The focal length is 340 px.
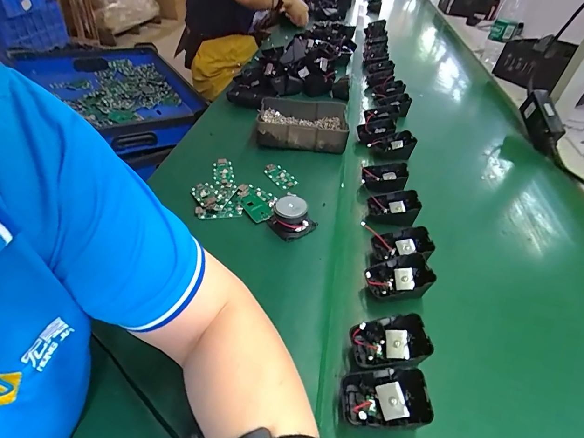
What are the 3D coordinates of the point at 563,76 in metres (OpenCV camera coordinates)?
(0.583, -0.306, 0.731)

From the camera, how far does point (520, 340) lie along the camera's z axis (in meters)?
0.716

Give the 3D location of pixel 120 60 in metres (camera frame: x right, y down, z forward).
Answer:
(-0.616, -0.568, 1.219)

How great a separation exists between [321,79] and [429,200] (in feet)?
1.741

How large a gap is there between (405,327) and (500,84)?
2.902 ft

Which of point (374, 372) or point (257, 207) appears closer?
point (374, 372)

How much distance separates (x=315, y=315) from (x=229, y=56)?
1174mm

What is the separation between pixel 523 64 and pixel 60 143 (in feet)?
3.673

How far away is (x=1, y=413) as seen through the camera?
0.204 m

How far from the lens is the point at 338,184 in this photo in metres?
0.548

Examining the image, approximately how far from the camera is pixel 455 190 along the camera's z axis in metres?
1.018

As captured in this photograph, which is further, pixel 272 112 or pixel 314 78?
pixel 314 78

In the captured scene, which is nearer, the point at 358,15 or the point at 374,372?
the point at 374,372

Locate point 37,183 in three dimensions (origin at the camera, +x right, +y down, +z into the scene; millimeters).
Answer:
(-136, -19, 181)

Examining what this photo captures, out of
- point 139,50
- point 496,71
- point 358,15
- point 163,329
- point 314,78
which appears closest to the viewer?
point 163,329

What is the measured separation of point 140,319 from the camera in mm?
241

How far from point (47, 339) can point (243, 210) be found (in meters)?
0.287

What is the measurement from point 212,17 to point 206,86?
28.8cm

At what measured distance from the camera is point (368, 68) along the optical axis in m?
0.968

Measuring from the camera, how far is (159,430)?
0.917 feet

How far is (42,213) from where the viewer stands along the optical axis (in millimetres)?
184

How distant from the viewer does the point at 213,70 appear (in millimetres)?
1273

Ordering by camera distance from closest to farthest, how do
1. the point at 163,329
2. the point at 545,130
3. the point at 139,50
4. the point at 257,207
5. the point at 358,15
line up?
the point at 163,329, the point at 257,207, the point at 545,130, the point at 139,50, the point at 358,15
